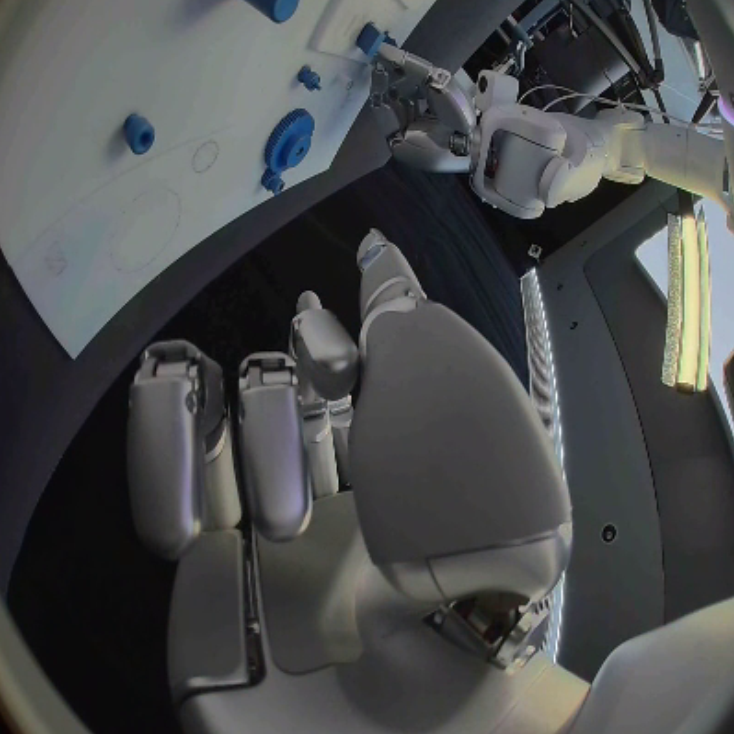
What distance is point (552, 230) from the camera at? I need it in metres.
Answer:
2.250 metres
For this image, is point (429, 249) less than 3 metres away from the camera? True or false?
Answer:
true
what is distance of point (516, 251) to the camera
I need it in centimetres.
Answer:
253.6 centimetres
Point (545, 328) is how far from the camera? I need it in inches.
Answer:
74.8 inches
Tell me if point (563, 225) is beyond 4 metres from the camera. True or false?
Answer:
false
